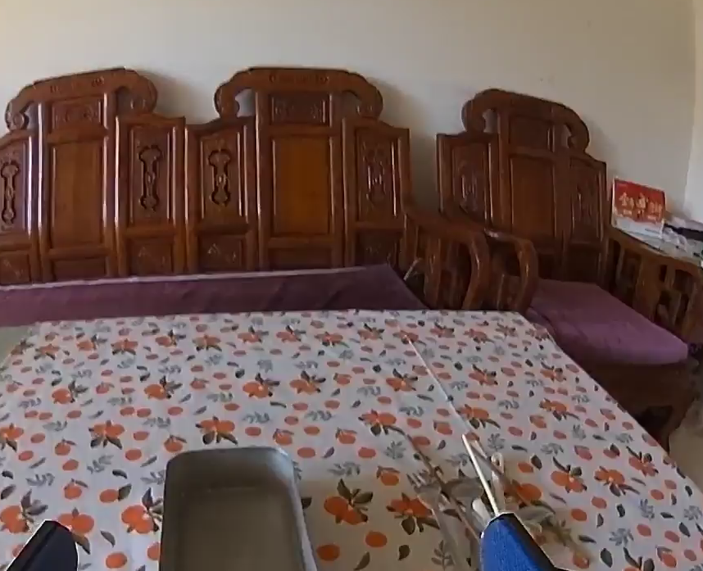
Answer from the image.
Query: In the actual world, the spot at (562, 548) is how far from the spot at (418, 303)? (in cm)
Result: 94.2
Query: How distant is the spot at (384, 251) from the spot at (600, 204)? (in cm)
Result: 89.5
Query: Need depth of the spot at (418, 303) from the camera. (in cm)
Result: 135.0
Query: At what distance from the camera does the spot at (562, 548) appear? (in cm)
Result: 43.3
Query: closer to camera: the spot at (600, 204) or the spot at (111, 339)?
Result: spot at (111, 339)
Query: how far away is the spot at (384, 251) from the camera in this shot
(in cm)
Result: 163.4
Query: closer one? the spot at (520, 287) / the spot at (82, 501)
Result: spot at (82, 501)
